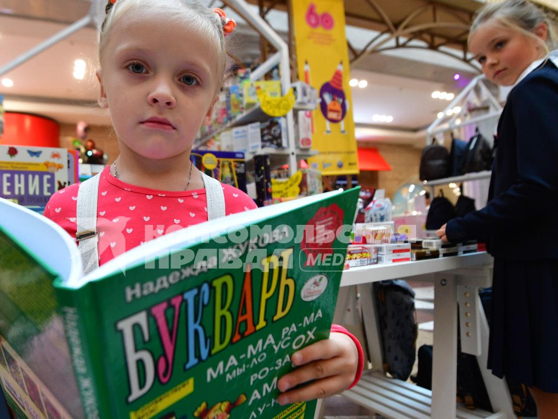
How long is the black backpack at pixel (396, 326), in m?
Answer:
0.33 m
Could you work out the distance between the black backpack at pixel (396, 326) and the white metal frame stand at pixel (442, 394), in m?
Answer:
0.34 m
